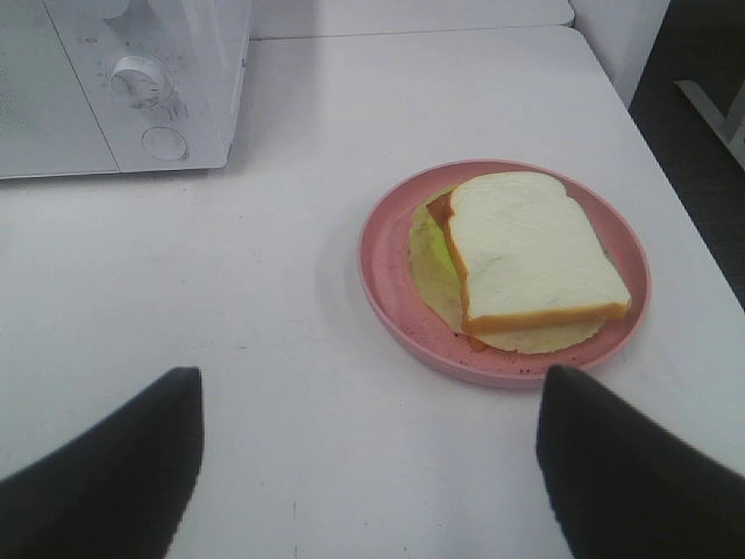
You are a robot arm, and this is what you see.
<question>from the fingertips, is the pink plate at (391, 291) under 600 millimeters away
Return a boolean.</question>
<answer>True</answer>
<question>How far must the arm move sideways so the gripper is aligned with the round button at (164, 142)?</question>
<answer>Left by 167 millimeters</answer>
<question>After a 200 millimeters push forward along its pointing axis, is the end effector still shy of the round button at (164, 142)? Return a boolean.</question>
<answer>True</answer>
